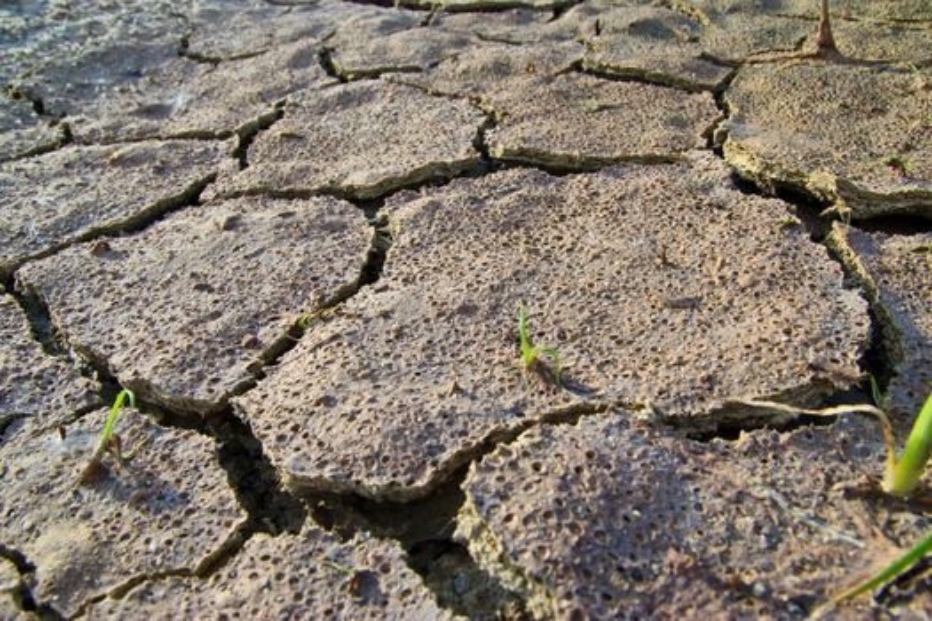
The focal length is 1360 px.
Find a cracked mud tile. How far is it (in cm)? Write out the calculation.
Pixel: (586, 298)
Endpoints: (235, 400), (831, 261)
Size in pixels = sqrt((831 - 235)^2 + (400 - 261)^2) = 612 px
True size: about 23.6 cm
Depth = focal length * true size / size in pixels = 1360 * 23.6 / 612 = 52.4 cm
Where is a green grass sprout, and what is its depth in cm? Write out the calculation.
Pixel: (109, 440)
Endpoints: (89, 481), (132, 391)
Size in pixels = sqrt((132 - 89)^2 + (481 - 391)^2) = 100 px
True size: about 3.6 cm
Depth = focal length * true size / size in pixels = 1360 * 3.6 / 100 = 49.0 cm
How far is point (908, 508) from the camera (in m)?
0.438
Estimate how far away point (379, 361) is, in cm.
51.4
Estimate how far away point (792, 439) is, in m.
0.466
